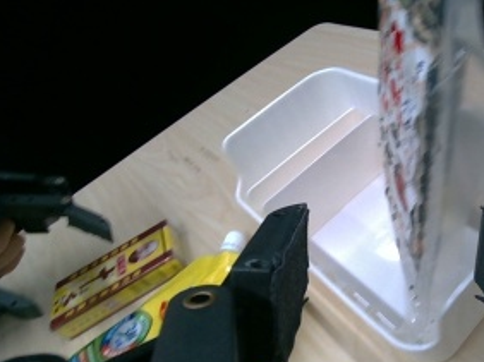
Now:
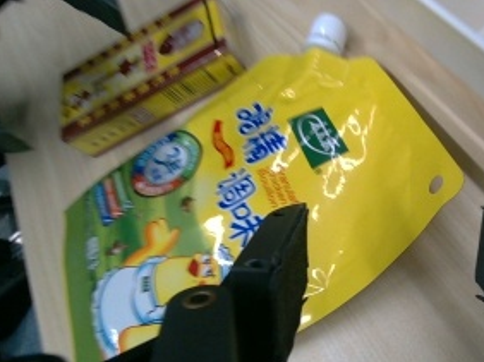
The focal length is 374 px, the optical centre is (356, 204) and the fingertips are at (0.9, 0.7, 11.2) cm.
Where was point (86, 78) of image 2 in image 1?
[74, 283]
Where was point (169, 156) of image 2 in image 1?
[129, 329]
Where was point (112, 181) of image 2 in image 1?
[85, 352]
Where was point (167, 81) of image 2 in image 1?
[132, 279]
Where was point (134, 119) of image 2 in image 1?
[106, 307]
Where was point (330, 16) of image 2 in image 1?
[235, 232]
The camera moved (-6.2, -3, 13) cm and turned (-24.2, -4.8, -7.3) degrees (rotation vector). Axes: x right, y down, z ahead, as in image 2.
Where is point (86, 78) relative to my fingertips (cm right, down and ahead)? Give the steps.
Match in image 1: (74, 283)
Lens distortion: small
Without the rotation = (74, 283) rotated by (24.2, 4.8, 7.3) degrees = (118, 89)
Parallax in x = 118 - 86 = 32 px
Pixels from centre = 118 - 356 = -238 px
Depth = (focal length × move right - pixels from centre × move ahead) / parallax = (374 × (-6.2) - (-238) × 13) / 32 = (-2318.8 - (-3094)) / 32 = 775.2 / 32 = 24.2 cm
Right of the camera ≈ -17.7 cm
Down from the camera ≈ -8.2 cm
Offset = (right, down, depth) - fingertips = (-17.7, -8.2, 24.2) - (0.9, 0.7, 11.2) = (-18.6, -8.9, 13.0) cm
Would closing now pinch that exact spot? no
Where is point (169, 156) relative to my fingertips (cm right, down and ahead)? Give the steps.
Match in image 1: (129, 329)
Lens distortion: small, but the point shifts too little to triangulate reliably
Depth by eye ≈ 20.4 cm
Right of the camera = (x - centre x) × depth / focal length = (169 - 356) × 20.4 / 374 = -10.2 cm
Down from the camera = (y - centre y) × depth / focal length = (156 - 204) × 20.4 / 374 = -2.6 cm
Offset = (right, down, depth) - fingertips = (-10.2, -2.6, 20.4) - (0.9, 0.7, 11.2) = (-11.1, -3.3, 9.2) cm
Would closing now pinch that exact spot? no
